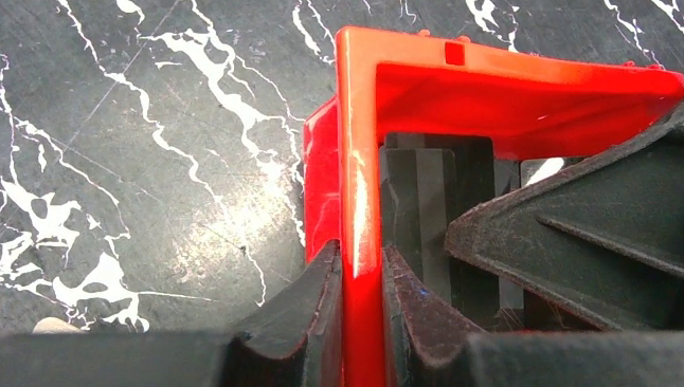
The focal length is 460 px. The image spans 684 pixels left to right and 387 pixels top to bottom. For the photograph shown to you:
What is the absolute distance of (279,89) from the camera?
235 mm

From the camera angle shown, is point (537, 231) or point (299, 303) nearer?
point (299, 303)

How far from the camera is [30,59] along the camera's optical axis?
219mm

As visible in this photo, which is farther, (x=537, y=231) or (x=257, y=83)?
(x=257, y=83)

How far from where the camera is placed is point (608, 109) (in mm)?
168

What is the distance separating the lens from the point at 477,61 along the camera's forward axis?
0.135 meters

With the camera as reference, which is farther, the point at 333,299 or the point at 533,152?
the point at 533,152

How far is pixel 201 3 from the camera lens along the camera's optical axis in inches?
9.31

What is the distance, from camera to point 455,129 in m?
0.182

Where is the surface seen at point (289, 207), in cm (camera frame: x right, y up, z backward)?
(-2.5, -0.7, -22.5)

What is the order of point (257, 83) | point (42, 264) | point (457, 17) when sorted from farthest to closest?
point (457, 17)
point (257, 83)
point (42, 264)

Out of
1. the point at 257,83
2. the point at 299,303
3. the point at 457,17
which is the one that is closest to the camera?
the point at 299,303

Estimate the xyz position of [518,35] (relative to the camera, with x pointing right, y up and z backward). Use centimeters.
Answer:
(10.4, 9.3, -26.4)

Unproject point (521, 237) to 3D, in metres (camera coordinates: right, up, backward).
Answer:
(0.059, -0.014, -0.145)

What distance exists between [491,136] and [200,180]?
13.5cm

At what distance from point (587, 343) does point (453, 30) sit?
0.829 ft

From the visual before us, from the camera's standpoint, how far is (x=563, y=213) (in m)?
0.136

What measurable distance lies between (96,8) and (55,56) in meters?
0.030

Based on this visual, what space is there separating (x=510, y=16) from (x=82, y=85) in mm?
232

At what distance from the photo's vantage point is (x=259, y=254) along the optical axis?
219 millimetres

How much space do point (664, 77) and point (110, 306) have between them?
0.791 feet

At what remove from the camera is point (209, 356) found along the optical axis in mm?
34

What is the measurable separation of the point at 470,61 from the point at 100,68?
178 mm
